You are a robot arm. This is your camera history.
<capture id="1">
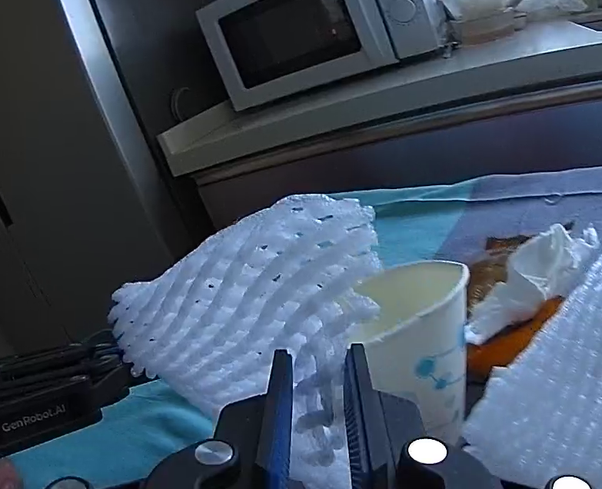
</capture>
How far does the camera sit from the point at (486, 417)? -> Approx. 14.2 cm.
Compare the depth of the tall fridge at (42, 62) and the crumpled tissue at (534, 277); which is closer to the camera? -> The crumpled tissue.
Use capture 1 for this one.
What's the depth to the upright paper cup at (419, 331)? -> Approx. 16.7 cm.
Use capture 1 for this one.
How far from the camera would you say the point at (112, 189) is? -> Approx. 82.7 cm.
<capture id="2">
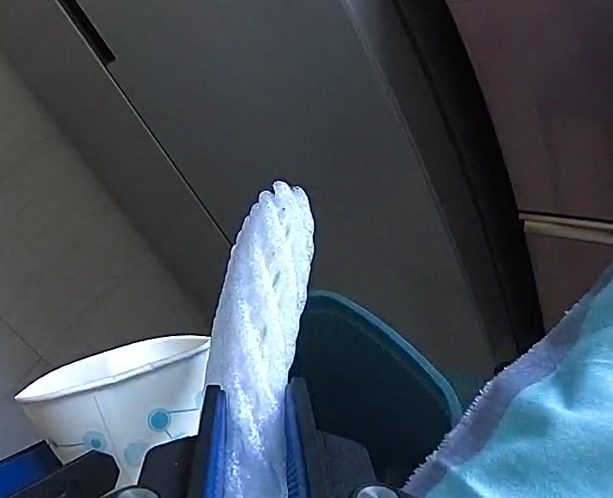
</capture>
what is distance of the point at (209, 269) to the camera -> Approx. 125.9 cm.
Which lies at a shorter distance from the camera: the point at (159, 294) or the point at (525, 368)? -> The point at (525, 368).
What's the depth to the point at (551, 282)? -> Approx. 70.5 cm.
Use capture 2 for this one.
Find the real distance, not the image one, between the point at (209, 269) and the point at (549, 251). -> Approx. 81.5 cm.
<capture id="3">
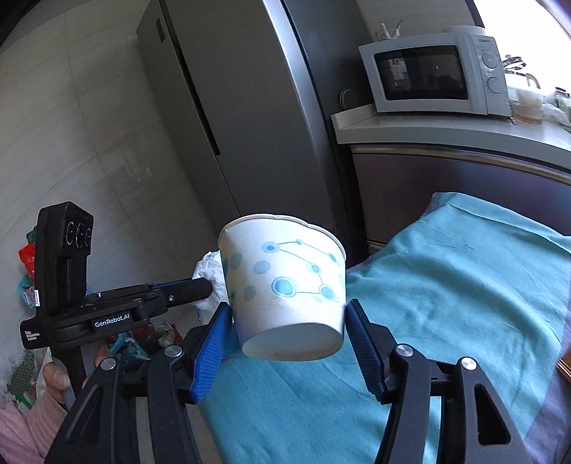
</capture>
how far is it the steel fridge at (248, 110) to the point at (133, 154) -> Approx. 81.5 cm.
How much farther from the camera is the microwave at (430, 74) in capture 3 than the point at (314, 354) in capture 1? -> 33.0 cm.
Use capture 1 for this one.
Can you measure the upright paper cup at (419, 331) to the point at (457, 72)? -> Approx. 54.2 cm.
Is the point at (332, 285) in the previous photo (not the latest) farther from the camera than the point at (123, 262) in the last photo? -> No.
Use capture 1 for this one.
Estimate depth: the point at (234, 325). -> Approx. 15.1 cm.
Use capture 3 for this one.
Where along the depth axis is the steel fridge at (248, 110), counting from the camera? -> Approx. 65.4 cm.
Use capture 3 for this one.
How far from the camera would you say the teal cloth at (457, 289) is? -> Approx. 17.8 cm.
